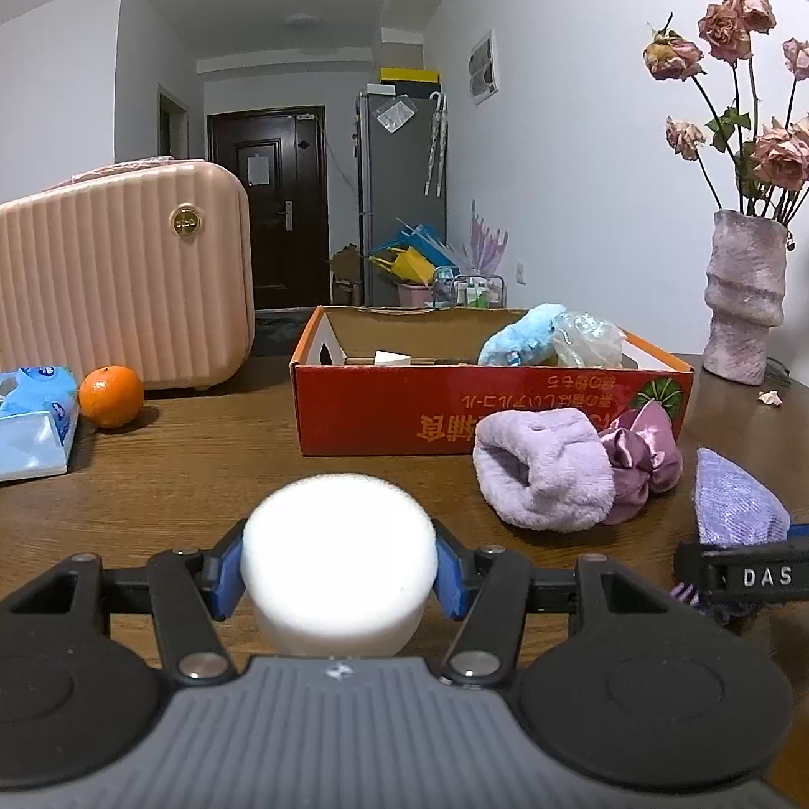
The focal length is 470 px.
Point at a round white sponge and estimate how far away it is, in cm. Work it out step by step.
Position in the image: (338, 565)
Edges: (241, 565), (437, 565)
Apparent size = 437 - 241 = 196 px
Actual size ≈ 5.2 cm
Distance = focal length × actual size / apparent size = 470 × 5.2 / 196 = 12.5 cm
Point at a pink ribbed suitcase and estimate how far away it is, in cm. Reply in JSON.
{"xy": [124, 265], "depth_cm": 39.8}
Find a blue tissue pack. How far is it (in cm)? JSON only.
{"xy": [17, 434], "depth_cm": 29.3}
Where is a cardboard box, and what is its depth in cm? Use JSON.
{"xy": [351, 406], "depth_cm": 32.2}
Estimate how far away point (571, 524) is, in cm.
22.3
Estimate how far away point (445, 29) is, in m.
2.140
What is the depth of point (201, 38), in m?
2.883
